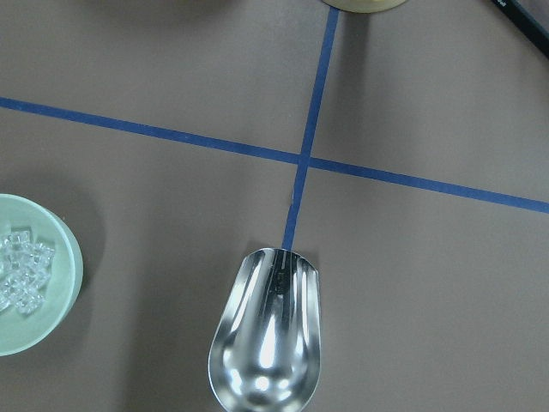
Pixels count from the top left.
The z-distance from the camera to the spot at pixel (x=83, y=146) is 15.6 inches.
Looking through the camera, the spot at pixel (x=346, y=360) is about 15.3 inches away.
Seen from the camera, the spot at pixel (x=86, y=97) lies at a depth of 15.7 inches.
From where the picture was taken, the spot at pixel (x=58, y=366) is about 15.2 inches away.
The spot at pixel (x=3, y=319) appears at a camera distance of 14.9 inches.
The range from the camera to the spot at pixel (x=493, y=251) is 15.4 inches.
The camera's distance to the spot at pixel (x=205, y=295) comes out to 15.3 inches.
